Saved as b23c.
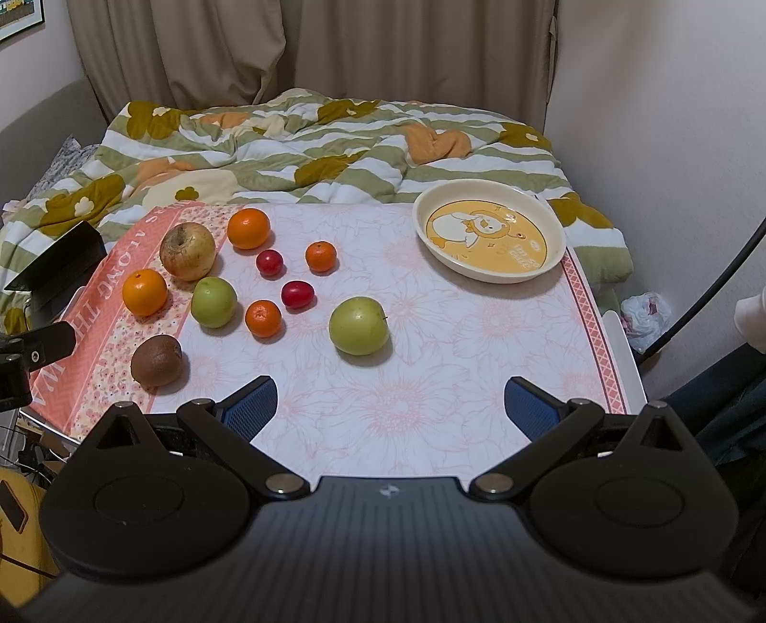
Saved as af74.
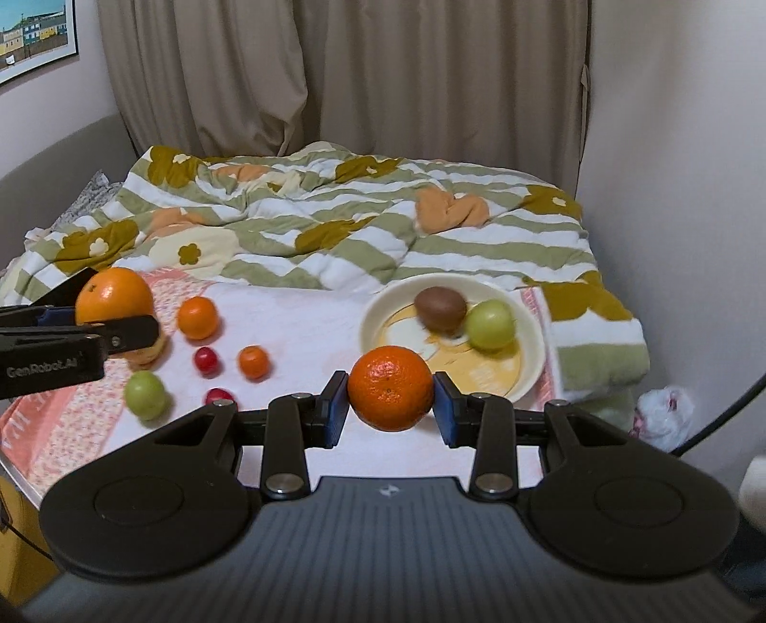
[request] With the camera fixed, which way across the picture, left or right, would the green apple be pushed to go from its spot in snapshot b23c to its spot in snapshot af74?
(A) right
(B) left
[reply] A
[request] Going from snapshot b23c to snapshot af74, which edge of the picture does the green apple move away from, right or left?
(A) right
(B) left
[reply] B
